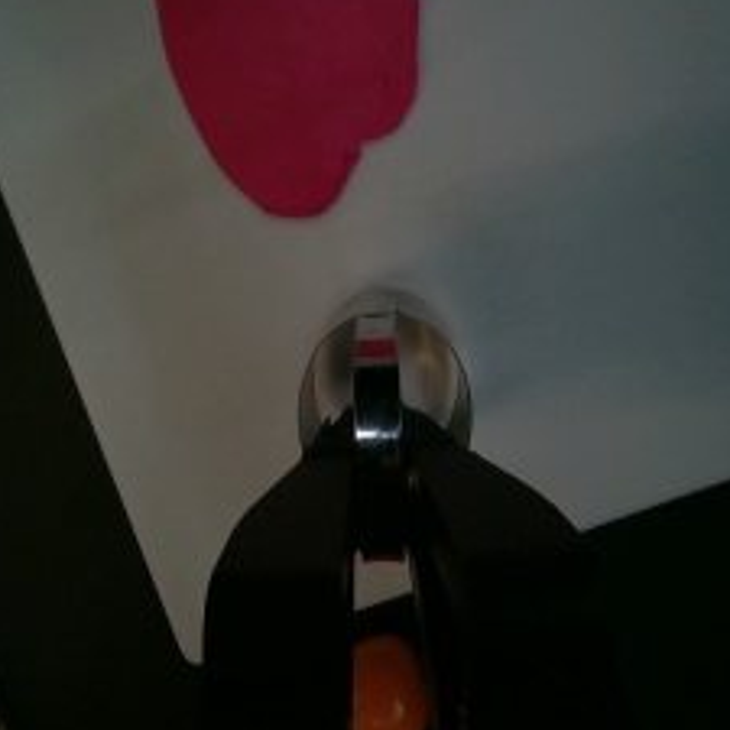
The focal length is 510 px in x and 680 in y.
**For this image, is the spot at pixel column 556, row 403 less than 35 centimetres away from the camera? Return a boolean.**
True

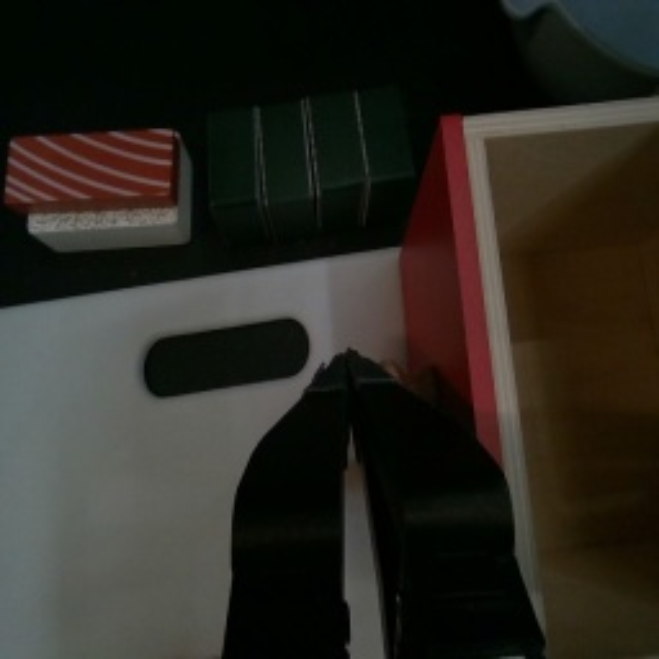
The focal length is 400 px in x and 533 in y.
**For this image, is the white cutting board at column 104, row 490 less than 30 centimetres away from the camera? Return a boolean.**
True

